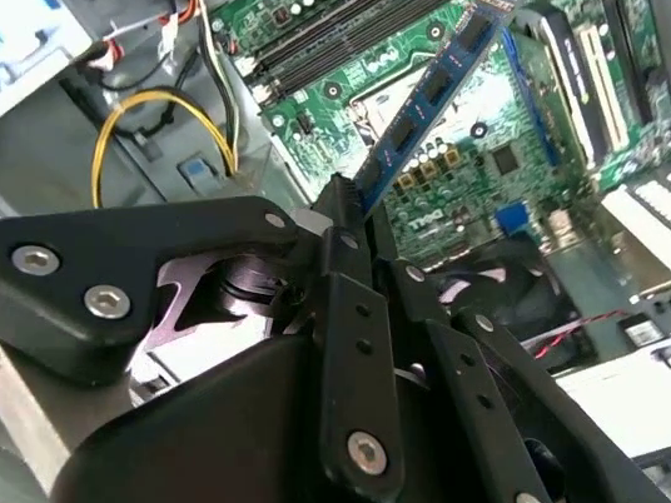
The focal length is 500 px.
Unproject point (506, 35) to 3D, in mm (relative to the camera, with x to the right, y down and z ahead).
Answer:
(105, -133, 306)

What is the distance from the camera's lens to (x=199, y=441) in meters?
0.064

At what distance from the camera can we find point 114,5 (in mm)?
203

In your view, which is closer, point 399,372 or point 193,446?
point 193,446

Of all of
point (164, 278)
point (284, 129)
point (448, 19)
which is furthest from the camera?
point (284, 129)

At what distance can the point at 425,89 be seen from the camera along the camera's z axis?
0.151 meters

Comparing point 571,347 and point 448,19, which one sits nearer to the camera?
point 571,347

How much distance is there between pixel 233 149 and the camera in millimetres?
342

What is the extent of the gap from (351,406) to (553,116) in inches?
10.84

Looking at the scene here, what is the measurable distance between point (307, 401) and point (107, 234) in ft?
0.147

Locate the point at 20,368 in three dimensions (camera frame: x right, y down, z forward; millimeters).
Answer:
(-45, 17, 69)

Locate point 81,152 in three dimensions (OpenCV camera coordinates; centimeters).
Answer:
(-16.5, -6.5, 31.3)

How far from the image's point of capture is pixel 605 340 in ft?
0.862

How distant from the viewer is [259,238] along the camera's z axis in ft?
0.349

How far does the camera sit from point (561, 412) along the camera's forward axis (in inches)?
4.06

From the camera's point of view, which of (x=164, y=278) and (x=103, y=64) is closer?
(x=164, y=278)

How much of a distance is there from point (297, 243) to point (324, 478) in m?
0.067

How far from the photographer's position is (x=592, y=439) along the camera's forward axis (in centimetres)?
9.8

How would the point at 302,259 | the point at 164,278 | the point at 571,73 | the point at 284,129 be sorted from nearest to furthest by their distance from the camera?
the point at 164,278, the point at 302,259, the point at 571,73, the point at 284,129

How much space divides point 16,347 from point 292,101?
0.292 m

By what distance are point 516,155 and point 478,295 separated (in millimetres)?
116

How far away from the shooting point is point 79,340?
6.7 cm

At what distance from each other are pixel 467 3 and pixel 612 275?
19.0 cm
